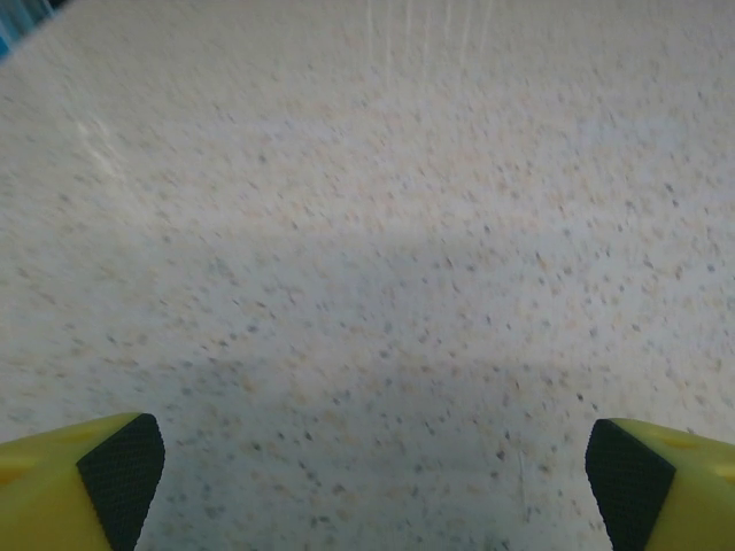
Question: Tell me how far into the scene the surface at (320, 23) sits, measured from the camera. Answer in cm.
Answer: 36.3

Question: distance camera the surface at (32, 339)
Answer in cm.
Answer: 17.8

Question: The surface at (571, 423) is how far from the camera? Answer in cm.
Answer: 15.0

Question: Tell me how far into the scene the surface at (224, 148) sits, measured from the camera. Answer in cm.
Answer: 25.6

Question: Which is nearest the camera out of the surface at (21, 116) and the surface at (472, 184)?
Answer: surface at (472, 184)

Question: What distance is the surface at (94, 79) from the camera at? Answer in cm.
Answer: 31.4

